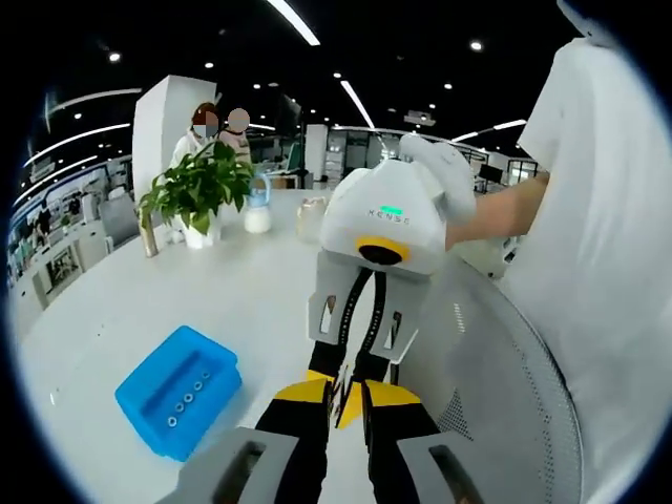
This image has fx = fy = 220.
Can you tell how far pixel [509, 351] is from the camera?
About 18.1 cm.
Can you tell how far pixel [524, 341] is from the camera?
About 16.7 cm.
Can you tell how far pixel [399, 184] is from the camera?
About 9.9 cm.
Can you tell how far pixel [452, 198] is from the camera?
About 10.1 cm.
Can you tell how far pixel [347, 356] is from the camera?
About 31.8 cm.
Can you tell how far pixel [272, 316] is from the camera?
About 38.0 cm.
